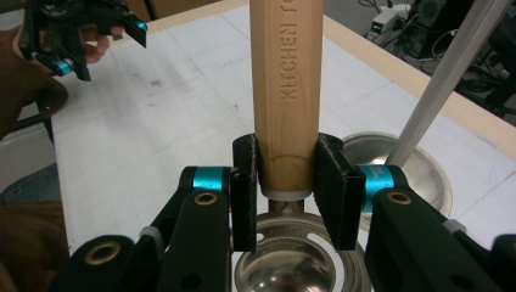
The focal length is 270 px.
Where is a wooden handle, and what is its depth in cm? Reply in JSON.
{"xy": [285, 20], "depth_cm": 8.4}
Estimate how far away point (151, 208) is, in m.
0.309
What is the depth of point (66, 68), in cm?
30.5
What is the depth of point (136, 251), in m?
0.055
